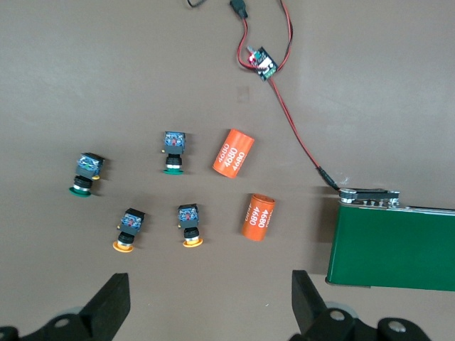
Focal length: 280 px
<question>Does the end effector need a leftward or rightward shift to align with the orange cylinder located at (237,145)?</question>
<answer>right</answer>
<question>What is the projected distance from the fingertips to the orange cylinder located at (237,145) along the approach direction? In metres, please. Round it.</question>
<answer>~0.33 metres</answer>
